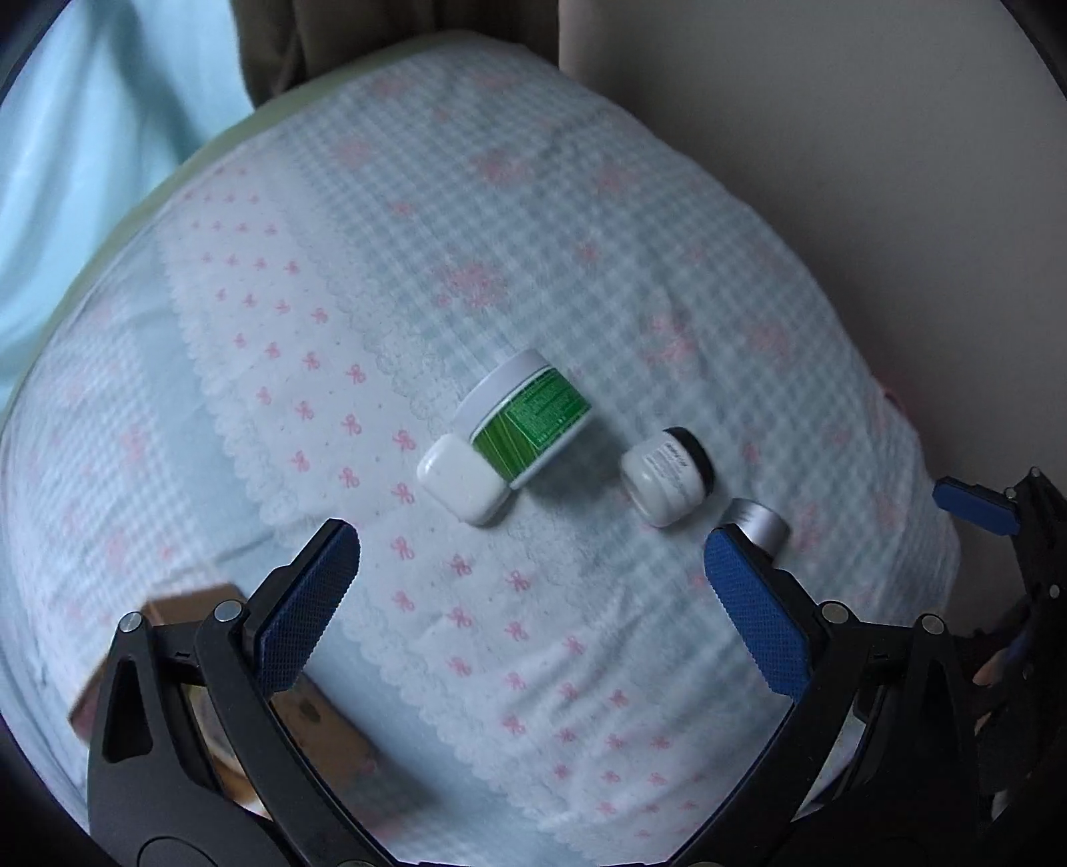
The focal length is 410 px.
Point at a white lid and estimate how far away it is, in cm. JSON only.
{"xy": [483, 399], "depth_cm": 21.4}
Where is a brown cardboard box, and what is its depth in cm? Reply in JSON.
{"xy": [301, 709], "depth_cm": 18.7}
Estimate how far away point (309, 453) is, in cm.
25.6
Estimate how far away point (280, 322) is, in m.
0.274
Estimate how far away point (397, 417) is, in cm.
26.6
